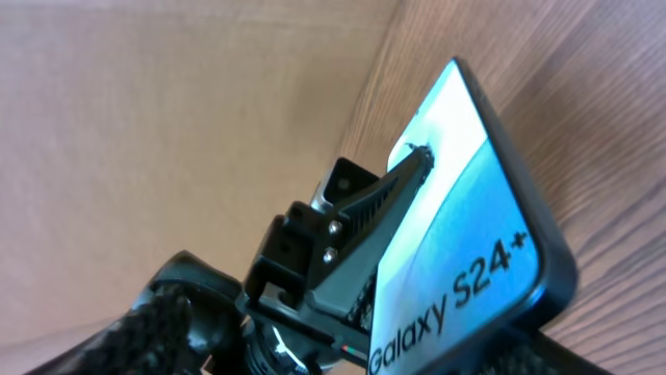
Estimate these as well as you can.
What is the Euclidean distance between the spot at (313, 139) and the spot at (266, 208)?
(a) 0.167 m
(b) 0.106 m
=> a
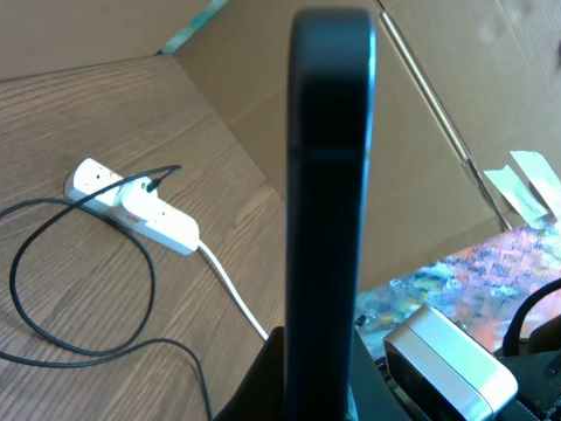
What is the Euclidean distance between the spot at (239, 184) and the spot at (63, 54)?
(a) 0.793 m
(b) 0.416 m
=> b
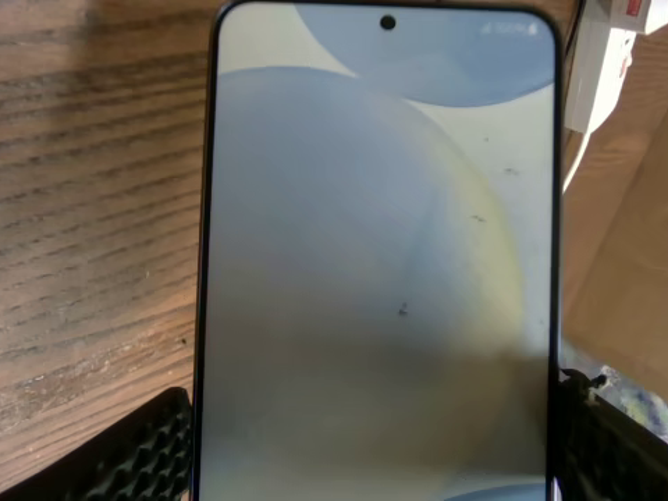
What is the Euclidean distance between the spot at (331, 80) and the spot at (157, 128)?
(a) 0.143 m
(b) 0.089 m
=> b
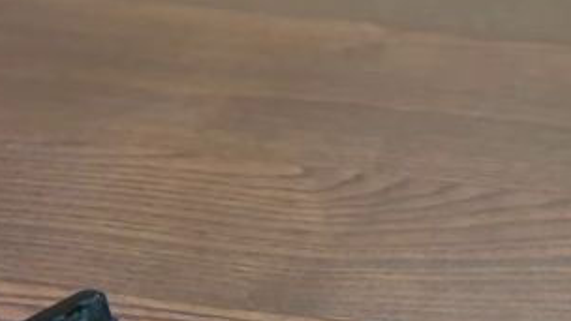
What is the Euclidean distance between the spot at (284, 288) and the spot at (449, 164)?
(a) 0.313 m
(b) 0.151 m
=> b
